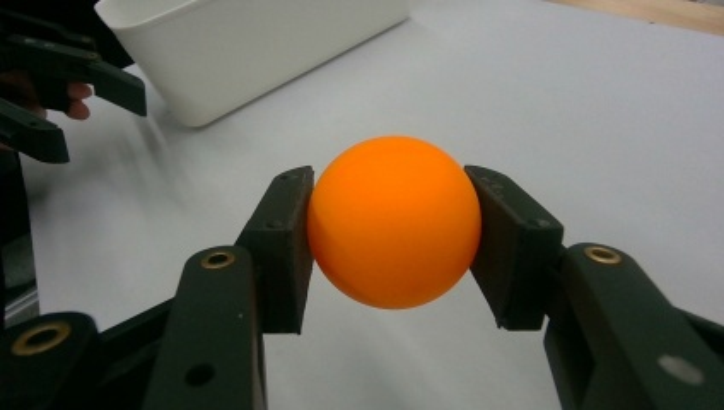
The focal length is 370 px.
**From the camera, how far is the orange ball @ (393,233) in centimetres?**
7.5 centimetres.

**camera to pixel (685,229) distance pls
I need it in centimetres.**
18.5 centimetres.

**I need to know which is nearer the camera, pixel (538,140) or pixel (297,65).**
Pixel (538,140).

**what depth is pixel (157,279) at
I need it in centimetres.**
22.6 centimetres.

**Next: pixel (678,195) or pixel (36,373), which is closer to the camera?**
Pixel (36,373).

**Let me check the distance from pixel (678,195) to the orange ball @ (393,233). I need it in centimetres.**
20.7 centimetres.

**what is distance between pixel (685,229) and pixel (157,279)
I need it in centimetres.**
29.2 centimetres.

